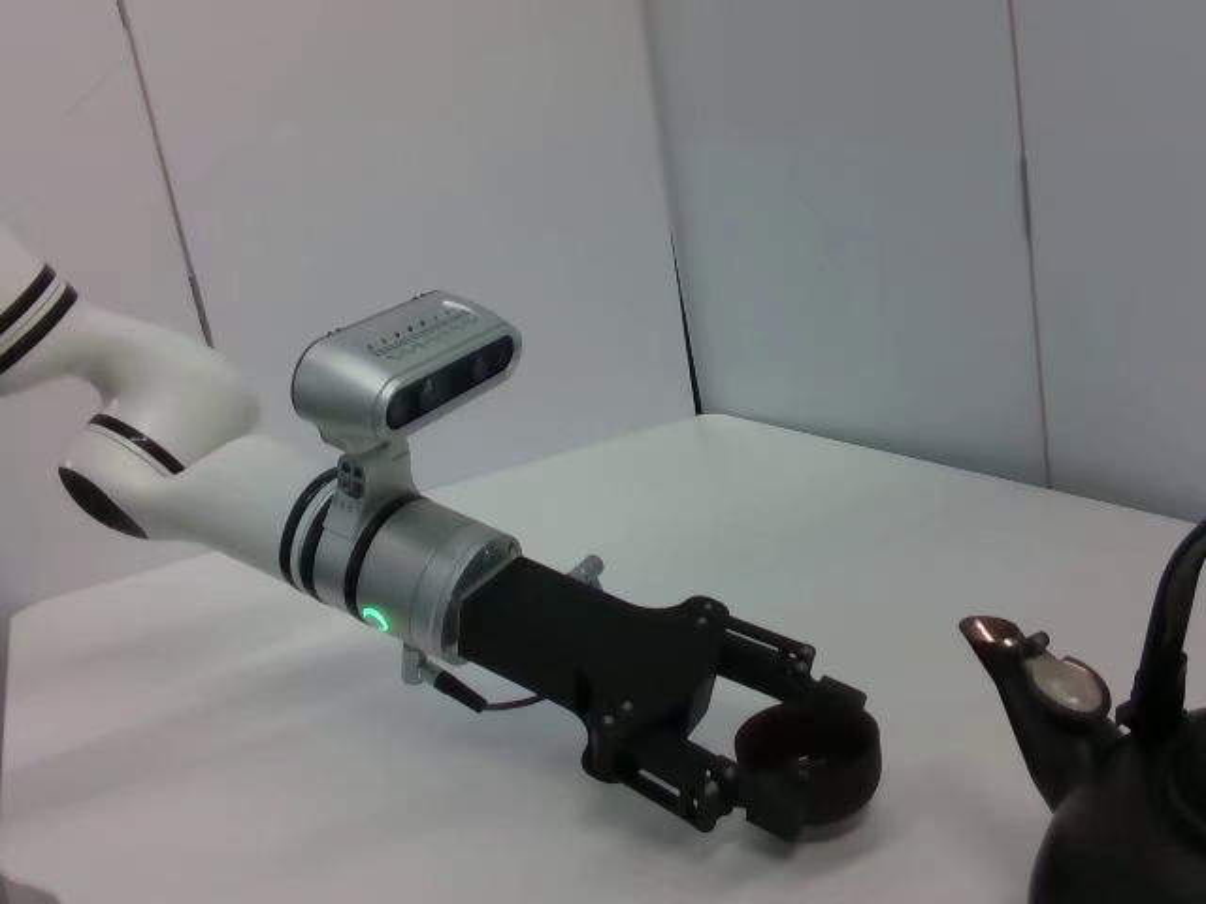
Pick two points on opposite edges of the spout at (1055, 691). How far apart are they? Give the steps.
Real size ≈ 2.6 cm
Endpoints: (1006, 715), (1094, 673)
Size in pixels = √((1094 - 1006)² + (715 - 673)²) = 98 px
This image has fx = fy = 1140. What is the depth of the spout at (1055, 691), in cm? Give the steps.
Distance = focal length × real size / size in pixels = 1140 × 2.6 / 98 = 30.2 cm
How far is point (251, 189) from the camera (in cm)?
84.4
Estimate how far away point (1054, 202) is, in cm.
66.8
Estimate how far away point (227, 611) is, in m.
0.740
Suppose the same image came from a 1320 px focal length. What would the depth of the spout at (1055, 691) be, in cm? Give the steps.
Distance = focal length × real size / size in pixels = 1320 × 2.6 / 98 = 35.0 cm
